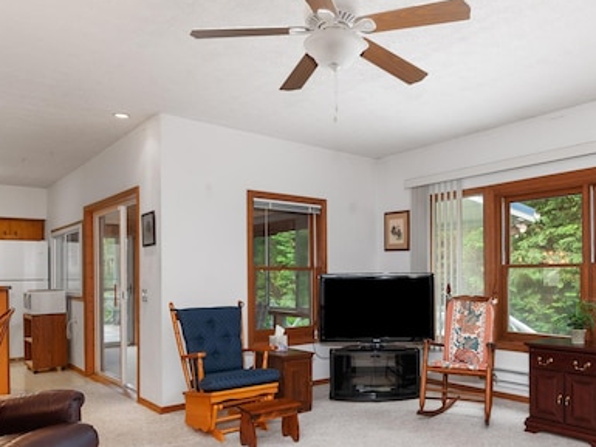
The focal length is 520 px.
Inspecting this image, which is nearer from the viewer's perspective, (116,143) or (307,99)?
(307,99)

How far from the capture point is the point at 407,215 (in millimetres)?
5921

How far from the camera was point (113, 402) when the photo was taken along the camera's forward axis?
512cm

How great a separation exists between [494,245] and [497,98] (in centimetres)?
156

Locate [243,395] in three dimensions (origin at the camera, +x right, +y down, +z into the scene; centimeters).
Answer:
(-42, 135, 401)

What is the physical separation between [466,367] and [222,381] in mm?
2069

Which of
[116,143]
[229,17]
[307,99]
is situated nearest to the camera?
[229,17]

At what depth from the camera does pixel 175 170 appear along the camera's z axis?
16.0 feet

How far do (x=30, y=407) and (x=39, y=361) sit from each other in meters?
4.66

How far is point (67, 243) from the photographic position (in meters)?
7.69

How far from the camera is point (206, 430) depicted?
3.95 meters

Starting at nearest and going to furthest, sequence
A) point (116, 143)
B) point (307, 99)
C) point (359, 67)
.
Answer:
point (359, 67)
point (307, 99)
point (116, 143)

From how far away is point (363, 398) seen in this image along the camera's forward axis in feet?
16.2

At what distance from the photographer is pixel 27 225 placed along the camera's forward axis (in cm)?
855

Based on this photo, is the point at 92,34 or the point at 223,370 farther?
the point at 223,370

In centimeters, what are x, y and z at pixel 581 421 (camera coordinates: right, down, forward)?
(208, 145, 349)

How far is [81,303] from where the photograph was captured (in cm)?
679

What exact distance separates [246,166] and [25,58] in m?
2.15

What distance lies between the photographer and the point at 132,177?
17.8 feet

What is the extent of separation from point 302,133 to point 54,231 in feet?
15.3

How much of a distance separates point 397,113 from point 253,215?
5.82 ft

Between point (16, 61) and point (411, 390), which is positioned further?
point (411, 390)

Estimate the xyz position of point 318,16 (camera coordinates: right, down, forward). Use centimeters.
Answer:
(10, -88, 229)
